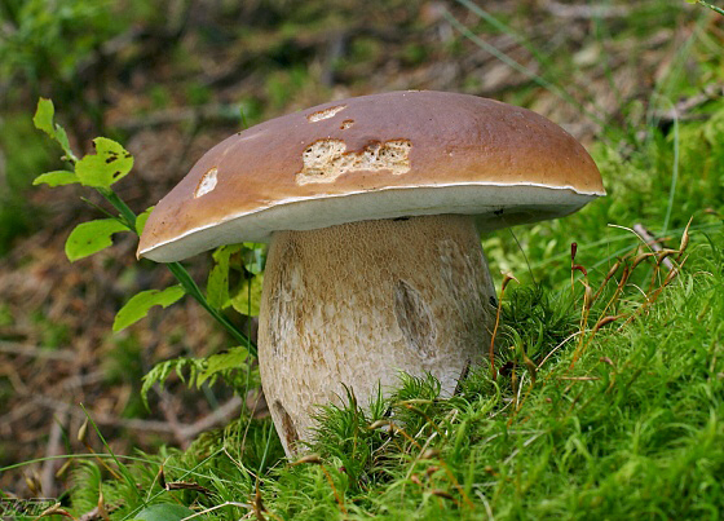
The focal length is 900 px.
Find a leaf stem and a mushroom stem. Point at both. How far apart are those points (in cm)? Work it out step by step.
Leaf stem: pixel (207, 307), depth ≈ 34.5 cm
Mushroom stem: pixel (370, 313), depth ≈ 29.5 cm
Gap in the image plane ≈ 6.2 cm
Depth gap = 34.5 − 29.5 = 5.0 cm
Distance = √(gap in the image plane² + depth gap²) = √(6.2² + 5.0²) = 8.0 cm
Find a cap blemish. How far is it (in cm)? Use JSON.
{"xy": [345, 162], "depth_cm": 25.8}
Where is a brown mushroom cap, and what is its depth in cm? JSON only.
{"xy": [375, 172], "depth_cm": 25.3}
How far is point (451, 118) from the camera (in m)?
0.272
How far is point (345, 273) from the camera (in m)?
0.298
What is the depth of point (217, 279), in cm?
34.2
